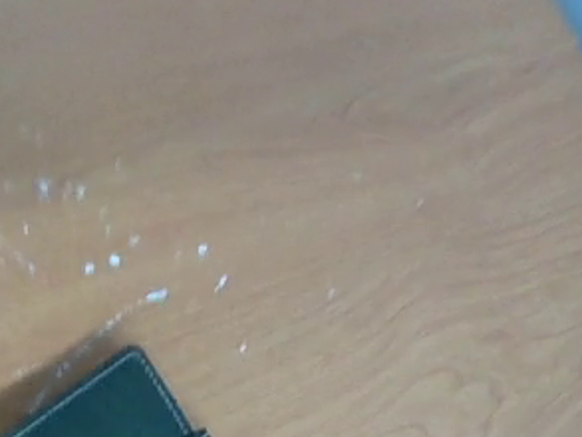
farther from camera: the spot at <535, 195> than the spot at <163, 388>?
yes
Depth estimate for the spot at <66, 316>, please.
roughly 32 centimetres
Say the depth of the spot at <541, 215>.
roughly 53 centimetres
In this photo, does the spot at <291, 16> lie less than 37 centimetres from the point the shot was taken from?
no
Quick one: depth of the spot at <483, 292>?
roughly 47 centimetres
